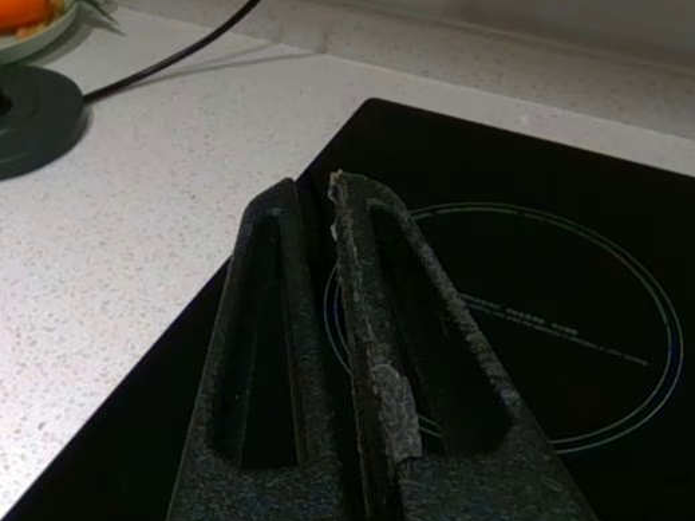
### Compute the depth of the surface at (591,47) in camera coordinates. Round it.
approx. 25 inches

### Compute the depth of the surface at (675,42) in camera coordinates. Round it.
approx. 24 inches

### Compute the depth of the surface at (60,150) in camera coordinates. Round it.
approx. 24 inches

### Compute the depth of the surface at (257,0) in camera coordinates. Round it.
approx. 26 inches

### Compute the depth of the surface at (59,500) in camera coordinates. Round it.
approx. 15 inches

